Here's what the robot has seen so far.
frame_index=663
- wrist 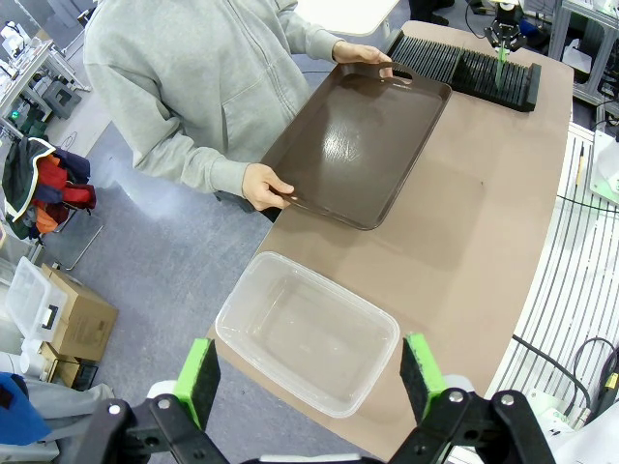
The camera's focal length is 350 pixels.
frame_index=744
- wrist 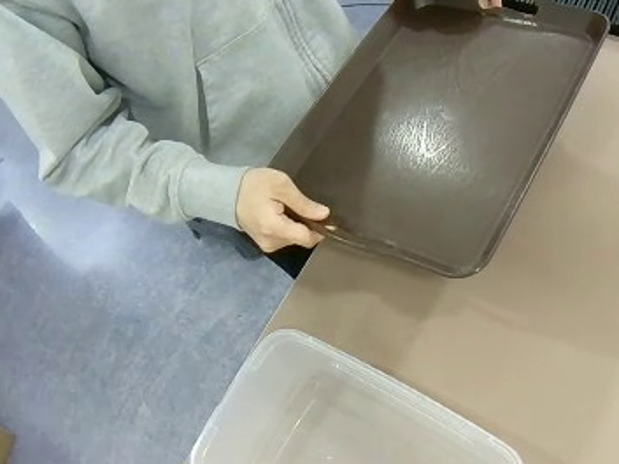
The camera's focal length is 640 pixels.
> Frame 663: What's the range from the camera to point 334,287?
About 25.3 inches.
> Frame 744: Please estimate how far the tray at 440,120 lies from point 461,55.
~4.1 inches
